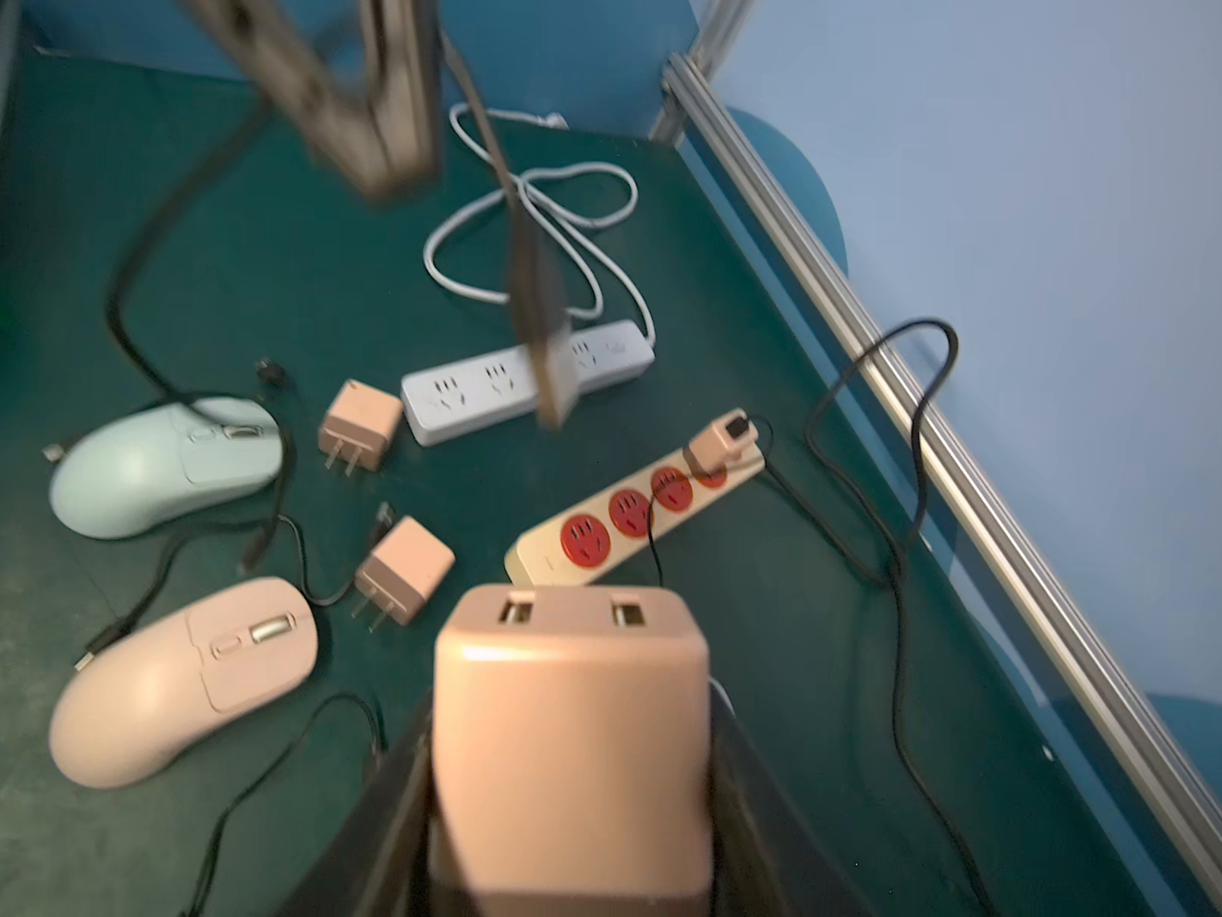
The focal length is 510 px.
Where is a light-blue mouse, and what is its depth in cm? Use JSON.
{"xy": [166, 468], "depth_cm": 28.7}
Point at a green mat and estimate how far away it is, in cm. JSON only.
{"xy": [803, 675], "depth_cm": 41.2}
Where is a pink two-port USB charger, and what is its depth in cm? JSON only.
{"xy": [573, 683], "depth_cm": 7.1}
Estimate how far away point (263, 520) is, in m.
0.322
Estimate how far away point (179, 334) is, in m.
0.365
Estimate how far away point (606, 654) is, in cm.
7.2
